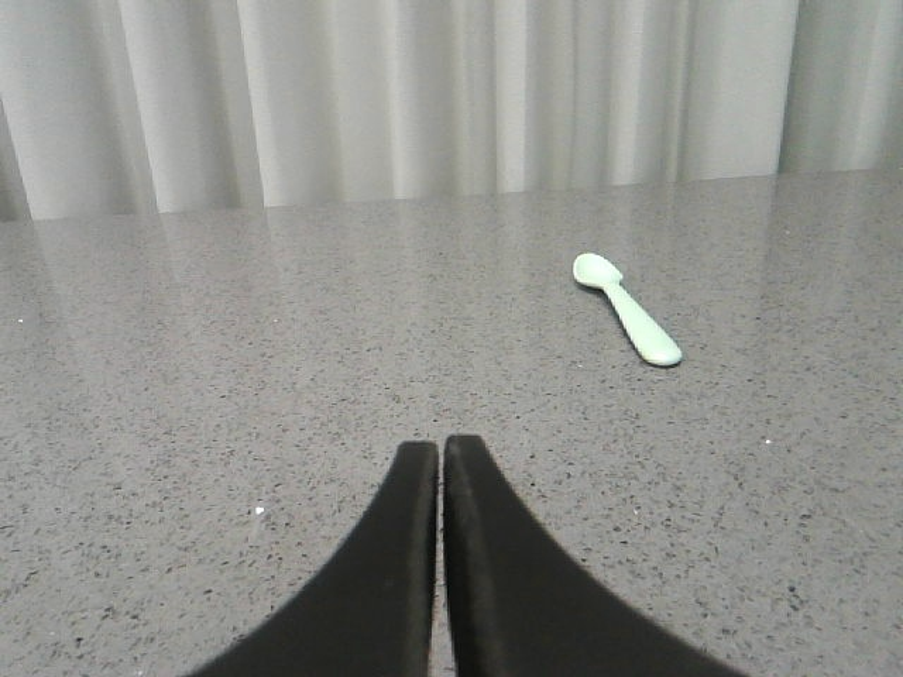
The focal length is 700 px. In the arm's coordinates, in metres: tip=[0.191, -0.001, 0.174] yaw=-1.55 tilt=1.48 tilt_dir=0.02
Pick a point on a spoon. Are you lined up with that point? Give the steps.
Spoon: at (594, 271)
Spot straight below the gripper: below the image
Gap right in the image ≈ 0.118 m
Gap up in the image ≈ 0.368 m
Image right, in the arm's axes = (cos(yaw), sin(yaw)) = (cos(-1.55), sin(-1.55)) = (0.021, -1.000)
Image up, in the arm's axes = (-sin(yaw), cos(yaw)) = (1.000, 0.021)
Move = gap right × image right + gap up × image up = 0.118 × (0.021, -1.000) + 0.368 × (1.000, 0.021) = (0.370, -0.110) m
Goal = tip + move = (0.191, -0.001) + (0.370, -0.110) = (0.561, -0.111) m
Distance to move = √(0.370² + (-0.110)²) = 0.386 m
Lined up (within 0.02 m)? 0.386 ≥ 0.02, so no
